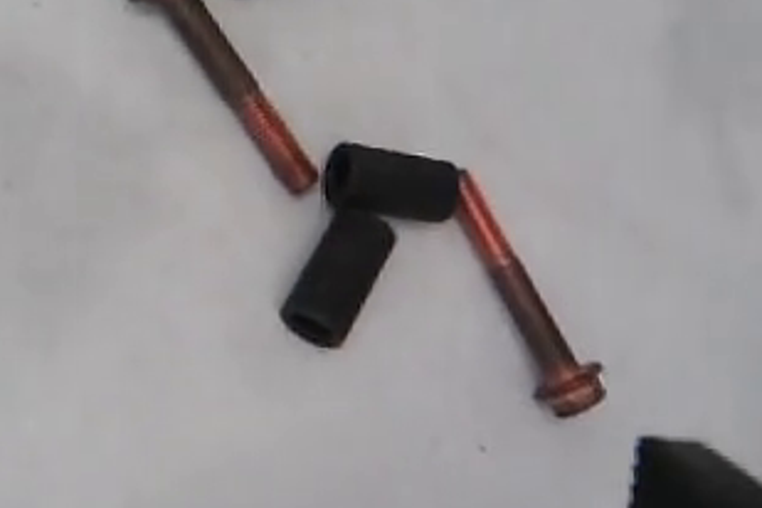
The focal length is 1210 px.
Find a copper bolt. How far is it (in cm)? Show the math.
Pixel: (573, 388)
Edges: (457, 216), (587, 408)
Size in the image = sqrt((587 - 457)^2 + (408 - 216)^2) = 232 px
True size: about 6.4 cm
Distance = focal length * true size / size in the image = 1210 * 6.4 / 232 = 33.4 cm
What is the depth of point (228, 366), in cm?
29.9
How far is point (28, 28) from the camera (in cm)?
29.1
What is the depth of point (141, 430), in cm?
28.4
